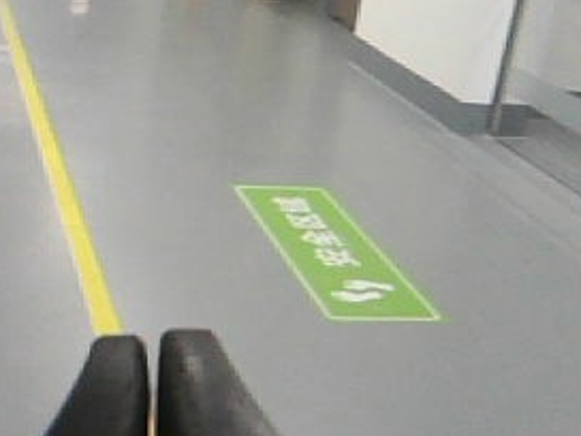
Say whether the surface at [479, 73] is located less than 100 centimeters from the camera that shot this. No.
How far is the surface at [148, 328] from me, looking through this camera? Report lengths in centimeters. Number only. 206.9
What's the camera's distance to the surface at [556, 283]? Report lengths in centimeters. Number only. 265.3
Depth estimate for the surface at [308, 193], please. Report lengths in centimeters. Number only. 293.8
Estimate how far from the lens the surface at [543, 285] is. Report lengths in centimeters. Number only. 262.5
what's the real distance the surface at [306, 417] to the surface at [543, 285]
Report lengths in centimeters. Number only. 95.6
